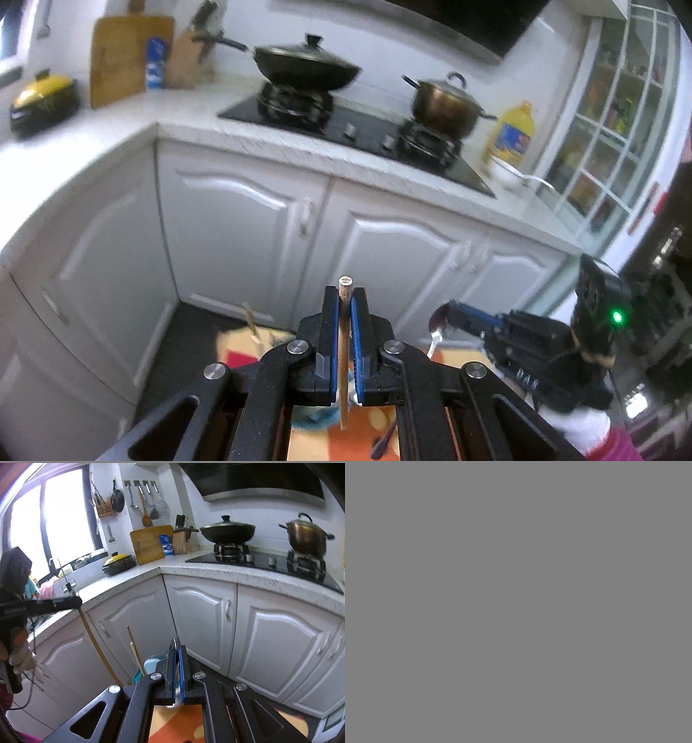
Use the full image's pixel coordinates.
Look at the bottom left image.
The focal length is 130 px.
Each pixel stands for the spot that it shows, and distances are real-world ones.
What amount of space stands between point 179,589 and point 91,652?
0.591m

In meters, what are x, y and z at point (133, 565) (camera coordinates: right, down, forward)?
(-0.311, -0.389, 0.936)

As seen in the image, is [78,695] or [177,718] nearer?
[177,718]

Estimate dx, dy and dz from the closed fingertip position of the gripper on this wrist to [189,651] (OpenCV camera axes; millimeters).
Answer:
(127, 245, 882)

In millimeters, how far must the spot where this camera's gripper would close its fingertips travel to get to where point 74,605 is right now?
143

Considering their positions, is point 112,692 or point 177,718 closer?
point 112,692

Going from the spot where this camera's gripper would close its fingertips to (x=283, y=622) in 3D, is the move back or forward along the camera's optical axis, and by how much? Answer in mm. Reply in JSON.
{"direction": "forward", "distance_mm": 227}

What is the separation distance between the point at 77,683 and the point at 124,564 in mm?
858

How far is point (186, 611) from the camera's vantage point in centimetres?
76.5

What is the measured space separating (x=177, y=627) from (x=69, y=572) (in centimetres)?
98.1

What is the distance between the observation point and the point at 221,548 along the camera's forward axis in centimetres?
60.4

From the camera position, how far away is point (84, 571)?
2.876 feet

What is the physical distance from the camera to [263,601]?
0.389 m

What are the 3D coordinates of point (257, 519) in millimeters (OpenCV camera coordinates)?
(563, -652, 584)

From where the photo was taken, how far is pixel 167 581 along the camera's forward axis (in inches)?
29.57

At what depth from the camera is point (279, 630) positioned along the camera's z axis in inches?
15.04

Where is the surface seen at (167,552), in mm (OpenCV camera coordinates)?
(-46, -503, 971)

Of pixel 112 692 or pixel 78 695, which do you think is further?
pixel 78 695

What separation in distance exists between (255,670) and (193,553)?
0.889m

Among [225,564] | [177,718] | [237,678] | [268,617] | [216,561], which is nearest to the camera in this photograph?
[177,718]

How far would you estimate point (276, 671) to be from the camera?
1.481ft

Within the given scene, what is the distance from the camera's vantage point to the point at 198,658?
960 mm

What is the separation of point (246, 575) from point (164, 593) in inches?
20.86

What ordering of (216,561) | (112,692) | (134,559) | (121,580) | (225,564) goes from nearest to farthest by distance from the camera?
(112,692), (225,564), (216,561), (121,580), (134,559)

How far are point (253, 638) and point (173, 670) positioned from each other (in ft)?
1.775

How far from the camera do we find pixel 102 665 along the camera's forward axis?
65.4 cm

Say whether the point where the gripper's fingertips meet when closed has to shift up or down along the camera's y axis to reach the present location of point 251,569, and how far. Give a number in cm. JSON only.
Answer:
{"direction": "up", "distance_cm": 20.4}
